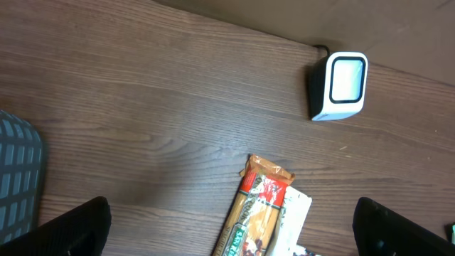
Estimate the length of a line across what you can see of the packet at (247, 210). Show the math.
Actual size ~ 8.2 cm
Edge pixels: (233, 205), (275, 221)
Size in pixels = sqrt((275 - 233)**2 + (221 - 205)**2) = 45 px
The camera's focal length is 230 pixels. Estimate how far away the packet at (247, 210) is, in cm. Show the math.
Depth = focal length * actual size / size in pixels = 230 * 8.2 / 45 = 41.9 cm
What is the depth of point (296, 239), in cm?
42.4
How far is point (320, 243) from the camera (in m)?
0.457
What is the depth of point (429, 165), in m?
0.536
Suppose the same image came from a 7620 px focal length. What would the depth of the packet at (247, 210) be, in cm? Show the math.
Depth = focal length * actual size / size in pixels = 7620 * 8.2 / 45 = 1388.5 cm
